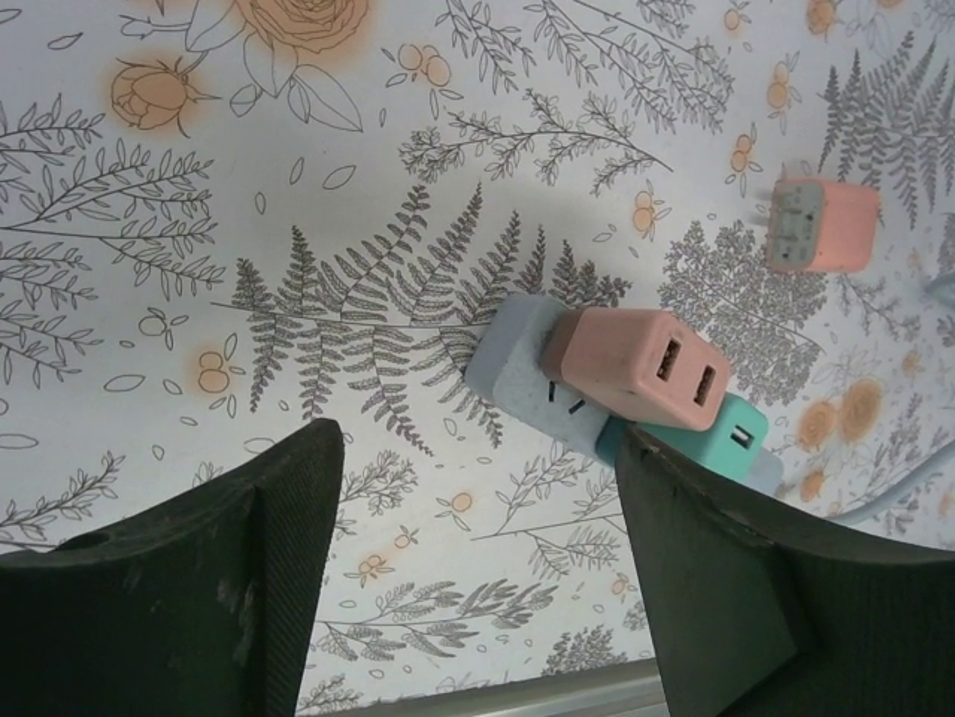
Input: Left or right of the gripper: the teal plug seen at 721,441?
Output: right
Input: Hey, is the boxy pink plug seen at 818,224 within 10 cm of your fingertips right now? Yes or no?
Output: no
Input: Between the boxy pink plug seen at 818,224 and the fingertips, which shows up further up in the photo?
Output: the boxy pink plug seen at 818,224
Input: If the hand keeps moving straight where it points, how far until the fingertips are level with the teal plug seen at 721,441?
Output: 0.8 in
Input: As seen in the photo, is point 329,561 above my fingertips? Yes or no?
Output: no
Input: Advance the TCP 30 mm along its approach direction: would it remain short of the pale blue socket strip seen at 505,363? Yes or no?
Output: yes
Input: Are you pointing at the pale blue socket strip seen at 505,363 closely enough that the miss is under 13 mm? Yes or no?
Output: no
